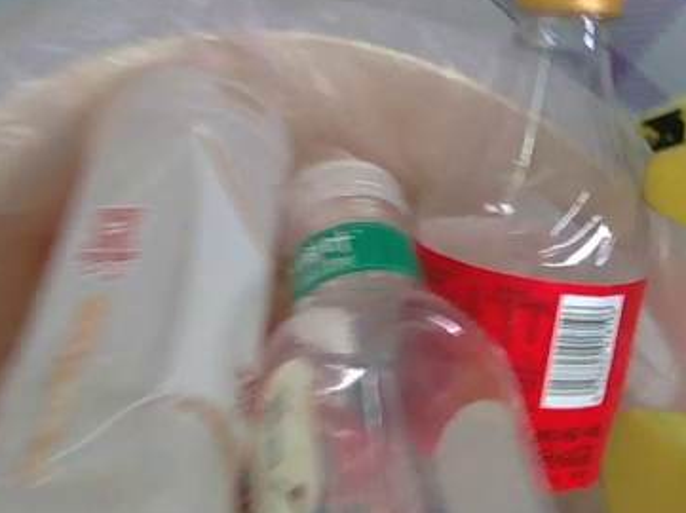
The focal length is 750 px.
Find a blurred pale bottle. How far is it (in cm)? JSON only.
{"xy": [133, 342], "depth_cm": 18.0}
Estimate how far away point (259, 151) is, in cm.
23.0
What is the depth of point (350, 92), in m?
0.264
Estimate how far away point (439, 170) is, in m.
0.258
